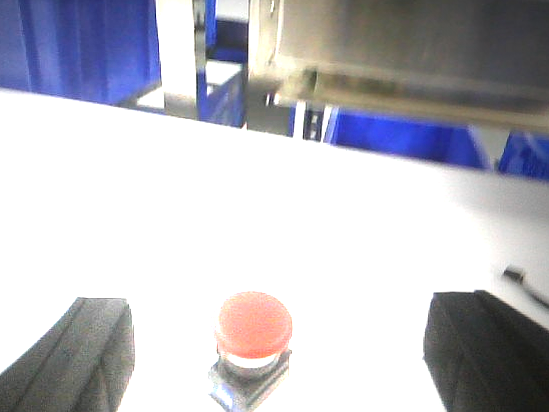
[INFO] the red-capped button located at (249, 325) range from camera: 0.205 m
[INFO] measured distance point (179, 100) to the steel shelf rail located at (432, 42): 0.290 m
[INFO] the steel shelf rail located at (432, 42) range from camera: 0.340 m
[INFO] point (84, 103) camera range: 0.563 m
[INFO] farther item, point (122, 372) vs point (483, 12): Point (483, 12)
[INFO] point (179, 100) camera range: 0.539 m
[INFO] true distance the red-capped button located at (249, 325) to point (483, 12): 0.260 m
